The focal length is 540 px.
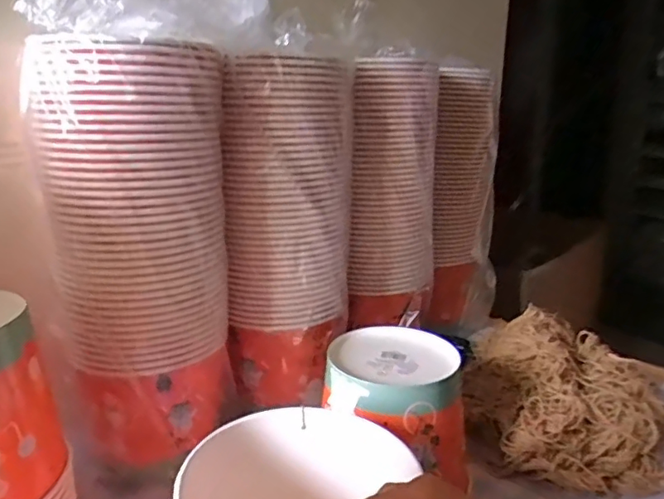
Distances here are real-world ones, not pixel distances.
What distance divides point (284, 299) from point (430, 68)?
0.335 m

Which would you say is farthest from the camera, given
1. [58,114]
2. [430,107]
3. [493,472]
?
[430,107]

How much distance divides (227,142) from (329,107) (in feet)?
0.376

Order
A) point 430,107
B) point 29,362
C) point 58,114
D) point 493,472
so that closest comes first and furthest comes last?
1. point 29,362
2. point 58,114
3. point 493,472
4. point 430,107

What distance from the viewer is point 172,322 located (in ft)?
1.648

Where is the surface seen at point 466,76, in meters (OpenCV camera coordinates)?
(0.190, -0.245, 0.755)

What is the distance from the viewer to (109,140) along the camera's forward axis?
438mm

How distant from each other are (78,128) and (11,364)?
0.189 metres

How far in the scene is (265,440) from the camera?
17.06 inches

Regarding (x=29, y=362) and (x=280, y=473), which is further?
(x=280, y=473)

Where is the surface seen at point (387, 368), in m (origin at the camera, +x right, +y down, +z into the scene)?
(0.054, 0.116, 0.532)

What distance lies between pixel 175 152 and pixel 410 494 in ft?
1.073

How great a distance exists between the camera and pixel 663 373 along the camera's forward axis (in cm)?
79.3

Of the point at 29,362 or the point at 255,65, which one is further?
the point at 255,65

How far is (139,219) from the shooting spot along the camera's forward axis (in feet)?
1.506

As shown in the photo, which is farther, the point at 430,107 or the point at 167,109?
the point at 430,107

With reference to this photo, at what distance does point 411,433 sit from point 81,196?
13.93 inches

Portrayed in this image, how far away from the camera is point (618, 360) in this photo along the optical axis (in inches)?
28.45

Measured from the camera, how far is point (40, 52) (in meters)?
0.428

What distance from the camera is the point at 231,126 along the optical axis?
1.743 ft

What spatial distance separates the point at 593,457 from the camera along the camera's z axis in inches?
23.03

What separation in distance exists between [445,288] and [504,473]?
13.97 inches

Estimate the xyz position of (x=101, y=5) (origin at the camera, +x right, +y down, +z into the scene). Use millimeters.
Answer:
(-191, -202, 432)
